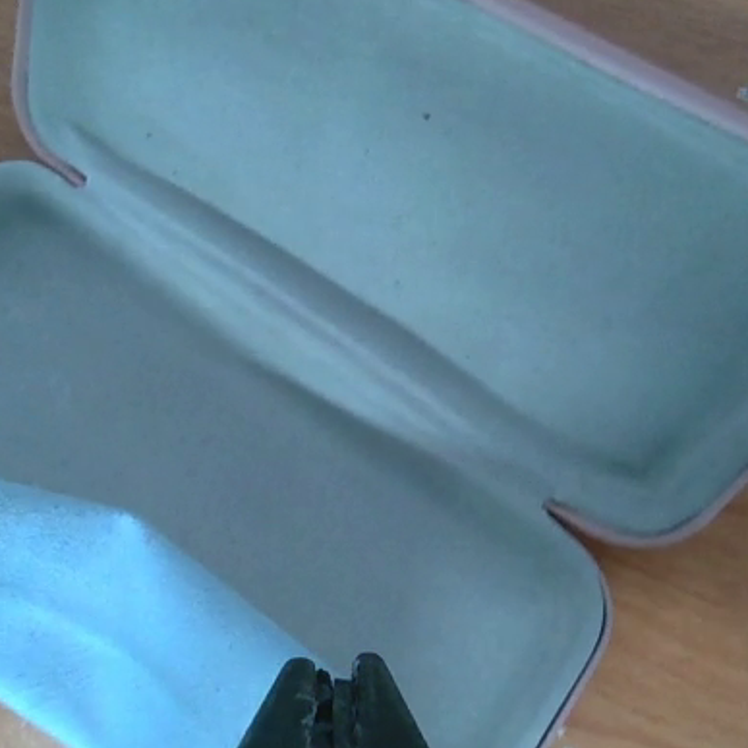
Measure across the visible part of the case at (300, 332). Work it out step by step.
Actual size ≈ 15.5 cm
Opposite edges: (16, 105), (600, 573)
Apparent size = sqrt((600 - 16)^2 + (573 - 105)^2) = 748 px
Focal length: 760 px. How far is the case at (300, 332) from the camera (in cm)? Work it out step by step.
Depth = focal length * actual size / apparent size = 760 * 15.5 / 748 = 15.7 cm
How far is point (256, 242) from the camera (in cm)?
15.7
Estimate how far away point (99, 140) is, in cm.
16.9
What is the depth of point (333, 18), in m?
0.132
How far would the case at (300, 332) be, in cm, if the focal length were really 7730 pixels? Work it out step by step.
Depth = focal length * actual size / apparent size = 7730 * 15.5 / 748 = 160.2 cm
